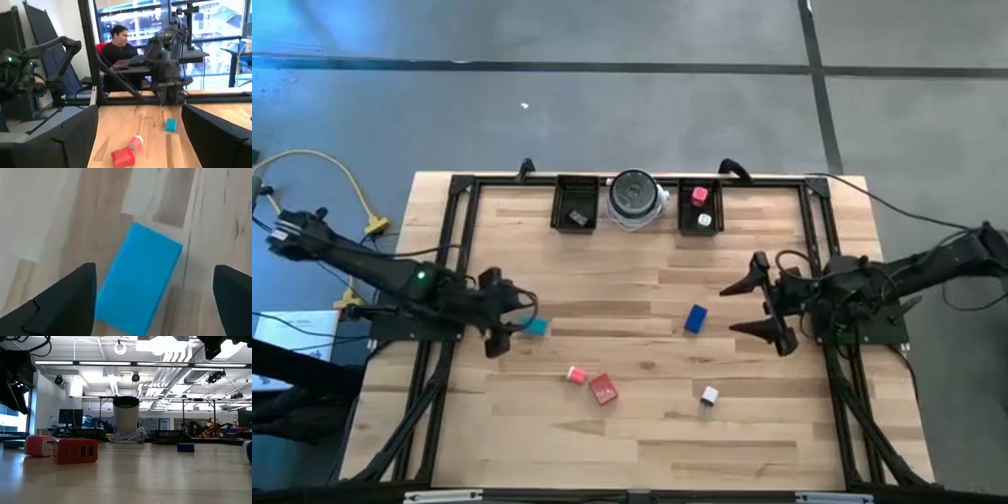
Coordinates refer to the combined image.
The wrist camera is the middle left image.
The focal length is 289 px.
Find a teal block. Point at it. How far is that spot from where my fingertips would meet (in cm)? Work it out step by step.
Where the fingertips would meet: at (154, 281), depth ≈ 11.0 cm
Teal block: at (138, 280), depth ≈ 17.2 cm
Ahead = object depth − fingertip depth = 17.2 − 11.0 = 6.2 cm
Right of the fingertips ≈ -0.3 cm
Down from the fingertips ≈ 1.0 cm
Total distance = √(ahead² + right² + down²) = √(6.2² + (-0.3)² + 1.0²) = 6.3 cm
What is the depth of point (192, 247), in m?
0.19
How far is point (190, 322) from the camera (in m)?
0.18
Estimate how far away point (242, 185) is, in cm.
20.5
